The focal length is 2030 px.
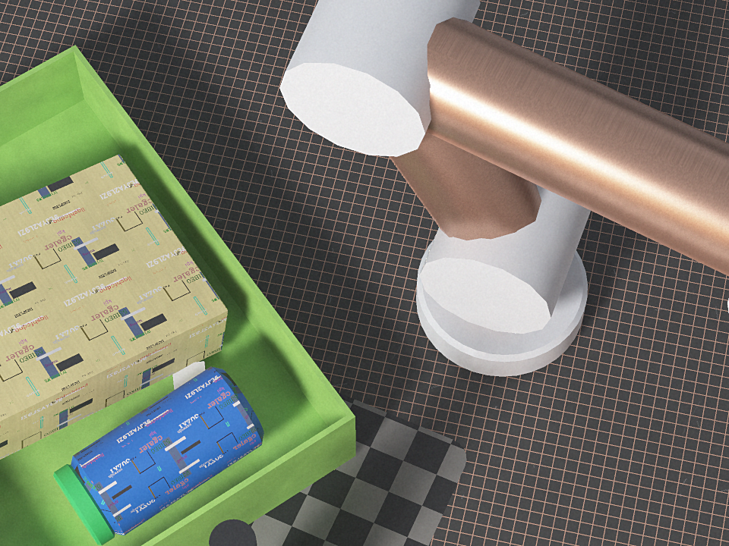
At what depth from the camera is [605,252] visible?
1640 millimetres

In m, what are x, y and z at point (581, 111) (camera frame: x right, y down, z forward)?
(0.140, -0.105, 1.307)

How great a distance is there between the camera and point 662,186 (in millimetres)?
1297

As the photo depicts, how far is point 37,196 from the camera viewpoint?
1.56 m

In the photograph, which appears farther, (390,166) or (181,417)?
(390,166)

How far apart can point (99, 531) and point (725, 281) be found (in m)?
0.54

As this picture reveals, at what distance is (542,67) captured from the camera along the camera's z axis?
132.3cm

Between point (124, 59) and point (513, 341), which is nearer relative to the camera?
point (513, 341)

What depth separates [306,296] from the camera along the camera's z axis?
1622mm

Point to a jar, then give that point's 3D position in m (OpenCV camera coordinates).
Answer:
(160,455), at (-0.149, 0.133, 1.477)

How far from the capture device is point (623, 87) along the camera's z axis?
1713mm

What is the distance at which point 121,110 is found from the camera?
1614 millimetres

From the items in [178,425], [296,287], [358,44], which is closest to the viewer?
[358,44]

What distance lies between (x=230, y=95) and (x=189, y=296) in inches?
9.56

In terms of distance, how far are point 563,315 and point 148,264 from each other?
0.32 metres

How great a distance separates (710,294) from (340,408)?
331mm

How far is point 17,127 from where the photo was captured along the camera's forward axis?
1.68 metres

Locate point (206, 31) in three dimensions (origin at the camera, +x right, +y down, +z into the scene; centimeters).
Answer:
(-13.6, -20.8, 174.0)
